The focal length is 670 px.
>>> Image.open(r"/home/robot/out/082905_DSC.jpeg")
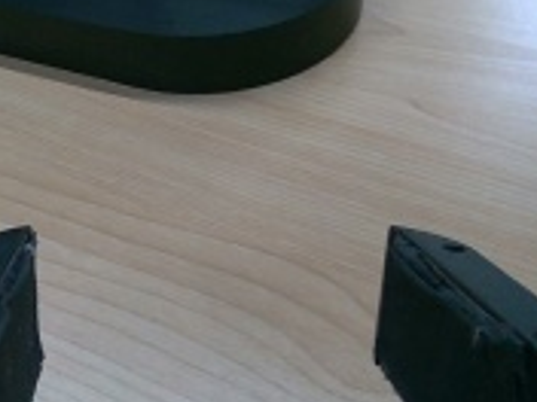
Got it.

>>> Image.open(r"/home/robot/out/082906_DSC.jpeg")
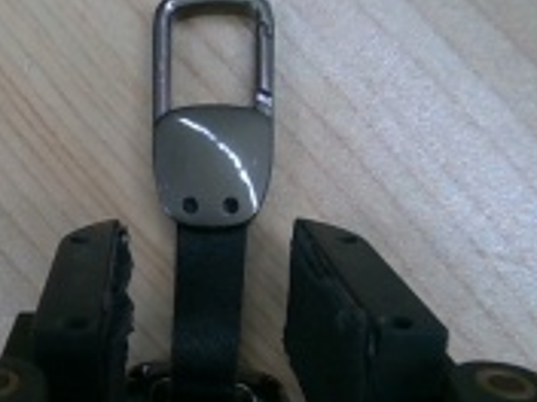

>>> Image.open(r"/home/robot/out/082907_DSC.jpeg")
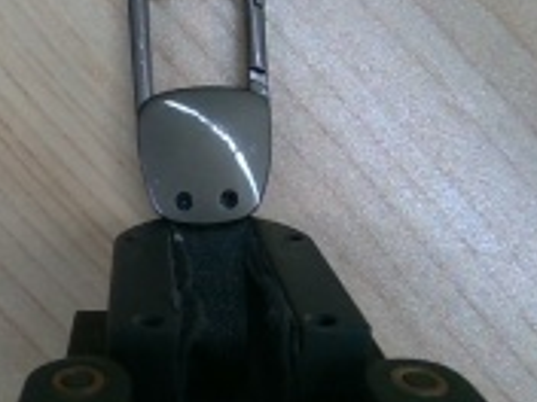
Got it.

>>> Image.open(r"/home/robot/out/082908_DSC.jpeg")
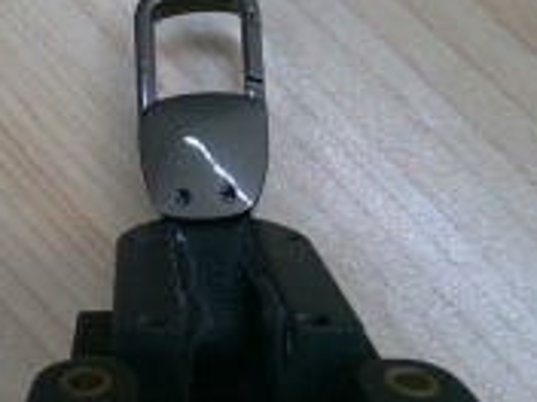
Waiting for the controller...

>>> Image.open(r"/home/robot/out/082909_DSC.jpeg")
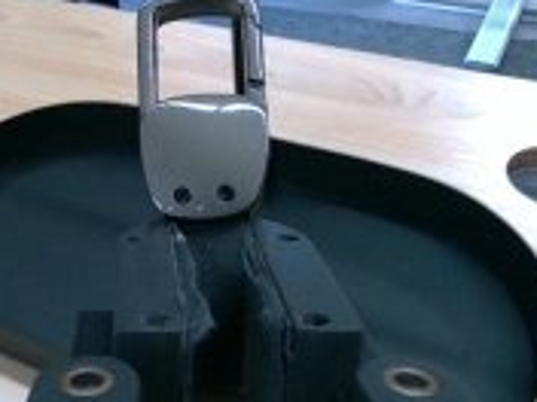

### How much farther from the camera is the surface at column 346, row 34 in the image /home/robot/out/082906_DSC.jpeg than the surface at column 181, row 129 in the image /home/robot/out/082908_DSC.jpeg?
3.2 cm

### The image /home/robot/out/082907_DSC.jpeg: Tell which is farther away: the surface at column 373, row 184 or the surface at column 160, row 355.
The surface at column 373, row 184

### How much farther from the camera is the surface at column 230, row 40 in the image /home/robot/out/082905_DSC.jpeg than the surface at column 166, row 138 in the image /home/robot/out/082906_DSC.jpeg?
16.3 cm

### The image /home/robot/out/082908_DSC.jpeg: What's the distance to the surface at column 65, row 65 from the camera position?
12.3 cm

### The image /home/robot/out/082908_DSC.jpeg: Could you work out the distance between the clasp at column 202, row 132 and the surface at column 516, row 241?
6.5 cm

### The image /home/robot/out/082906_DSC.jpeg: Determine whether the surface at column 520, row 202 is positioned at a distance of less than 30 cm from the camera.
Yes

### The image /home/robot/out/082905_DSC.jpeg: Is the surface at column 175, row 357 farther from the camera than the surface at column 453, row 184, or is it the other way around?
The surface at column 453, row 184

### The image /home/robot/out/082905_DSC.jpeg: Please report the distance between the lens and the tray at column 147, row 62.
28.5 cm

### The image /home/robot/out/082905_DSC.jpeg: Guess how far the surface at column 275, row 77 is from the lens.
29.8 cm

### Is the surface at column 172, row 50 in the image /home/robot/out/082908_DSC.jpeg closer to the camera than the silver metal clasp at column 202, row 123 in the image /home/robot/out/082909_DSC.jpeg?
No

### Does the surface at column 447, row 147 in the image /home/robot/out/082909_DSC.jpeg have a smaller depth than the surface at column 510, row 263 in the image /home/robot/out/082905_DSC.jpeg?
No

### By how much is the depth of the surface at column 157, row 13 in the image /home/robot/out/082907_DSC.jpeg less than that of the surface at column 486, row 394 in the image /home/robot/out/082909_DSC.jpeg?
16.6 cm

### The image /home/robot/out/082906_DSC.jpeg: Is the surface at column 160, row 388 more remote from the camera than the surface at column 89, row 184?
No

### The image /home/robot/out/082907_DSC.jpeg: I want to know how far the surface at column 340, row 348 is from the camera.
7.2 cm

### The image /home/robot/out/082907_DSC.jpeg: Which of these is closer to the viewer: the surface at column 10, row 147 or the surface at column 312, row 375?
The surface at column 312, row 375

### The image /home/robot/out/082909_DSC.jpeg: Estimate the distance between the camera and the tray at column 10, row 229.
33.6 cm

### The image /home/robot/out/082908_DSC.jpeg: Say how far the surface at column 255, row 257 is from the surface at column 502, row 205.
5.6 cm

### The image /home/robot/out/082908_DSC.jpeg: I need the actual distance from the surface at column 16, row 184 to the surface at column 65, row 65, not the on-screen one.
2.4 cm

